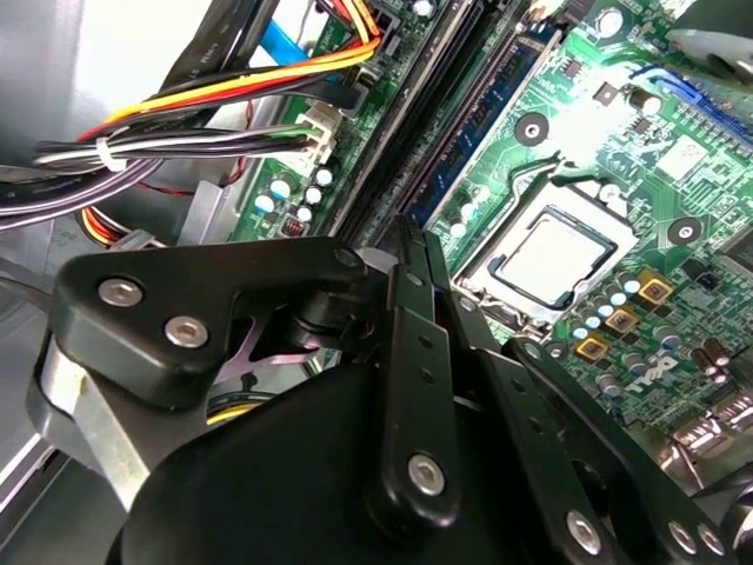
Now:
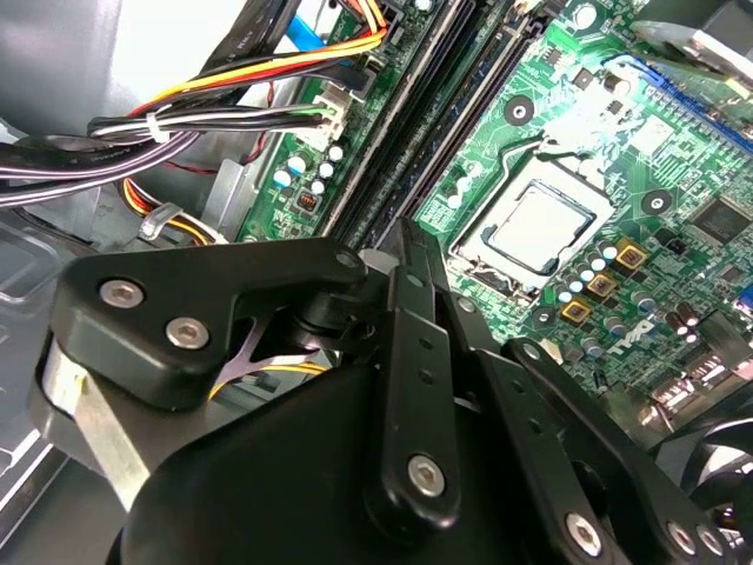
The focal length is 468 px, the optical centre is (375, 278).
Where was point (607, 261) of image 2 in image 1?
[628, 295]
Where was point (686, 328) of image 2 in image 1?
[715, 369]
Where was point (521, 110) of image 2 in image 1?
[535, 128]
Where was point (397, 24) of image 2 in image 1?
[392, 32]
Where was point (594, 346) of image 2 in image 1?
[611, 385]
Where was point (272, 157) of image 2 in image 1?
[254, 179]
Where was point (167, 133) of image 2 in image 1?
[123, 161]
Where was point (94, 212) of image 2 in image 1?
[49, 244]
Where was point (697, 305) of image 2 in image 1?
[726, 341]
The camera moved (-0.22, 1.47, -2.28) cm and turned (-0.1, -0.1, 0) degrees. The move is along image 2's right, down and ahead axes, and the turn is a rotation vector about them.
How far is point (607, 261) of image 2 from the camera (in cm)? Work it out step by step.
Match in image 1: (628, 295)
Lens distortion: small
Corrected for the turn = (628, 295) rotated by (0.1, 0.1, 0) degrees = (629, 294)
Parallax in y = 294 - 261 = 33 px
Pixels from centre = 294 - 278 = 16 px
Depth = (focal length * move down - pixels from centre * move ahead) / parallax = (468 * 1.47 - 16 * (-2.28)) / 33 = (687.96 - (-36.48)) / 33 = 724.44 / 33 = 22.0 cm
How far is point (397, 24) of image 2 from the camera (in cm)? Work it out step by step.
Match in image 1: (392, 32)
Lens distortion: small
Corrected for the turn = (392, 32) rotated by (0.1, 0.1, 0) degrees = (393, 31)
Parallax in y = 31 - 24 = 7 px, too small to triangulate
Depth by eye ~ 16.0 cm
